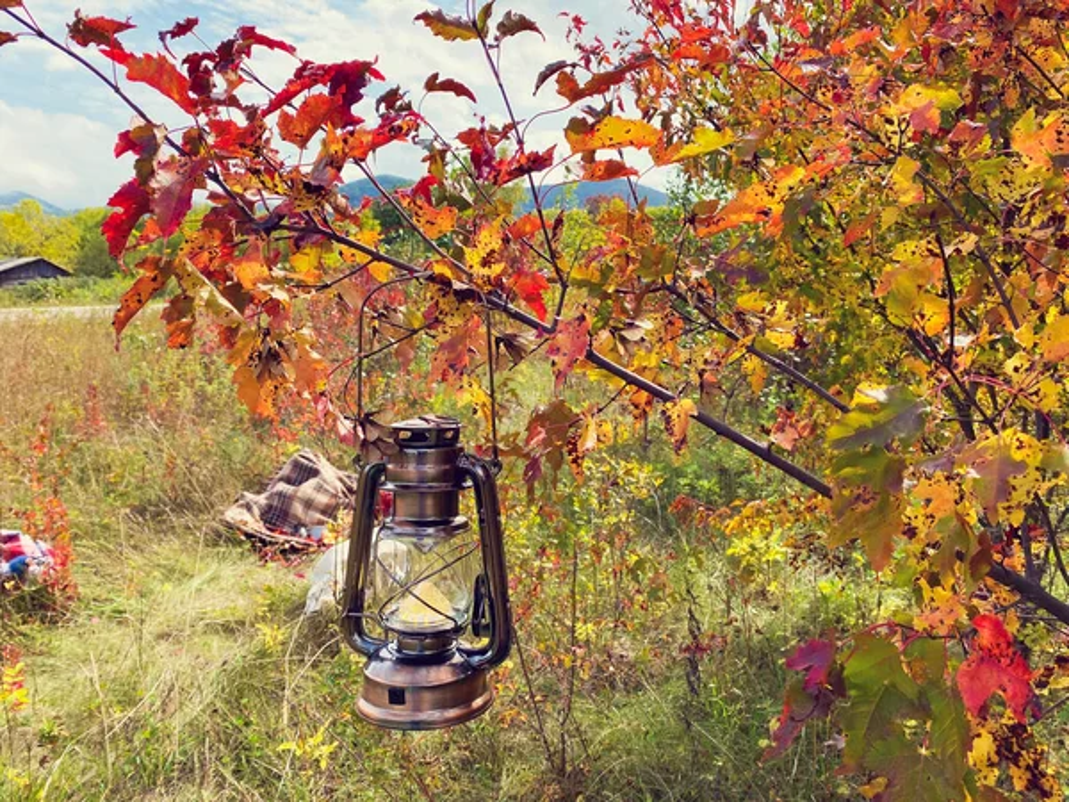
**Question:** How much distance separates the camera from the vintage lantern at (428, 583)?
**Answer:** Approximately 1019 mm.

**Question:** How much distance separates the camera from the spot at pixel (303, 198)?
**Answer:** Approximately 839 mm.

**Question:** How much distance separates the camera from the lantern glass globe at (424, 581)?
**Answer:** Approximately 1017 mm.

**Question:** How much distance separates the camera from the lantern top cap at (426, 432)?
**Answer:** Approximately 897 mm.

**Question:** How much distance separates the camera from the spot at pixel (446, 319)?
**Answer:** Approximately 877 mm.

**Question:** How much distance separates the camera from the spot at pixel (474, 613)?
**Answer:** Approximately 1014 mm.

